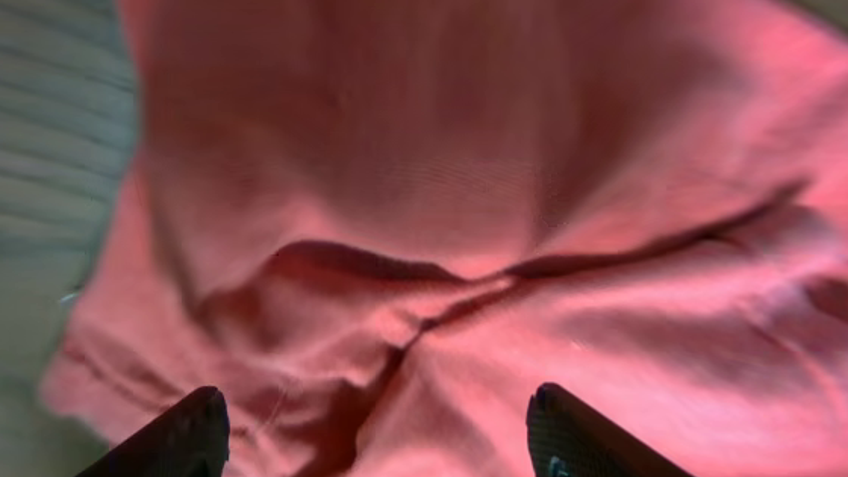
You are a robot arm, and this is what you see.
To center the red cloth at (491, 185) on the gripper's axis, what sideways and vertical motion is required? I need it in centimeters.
2.7 to the right, 3.2 up

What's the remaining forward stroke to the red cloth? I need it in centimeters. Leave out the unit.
3.8

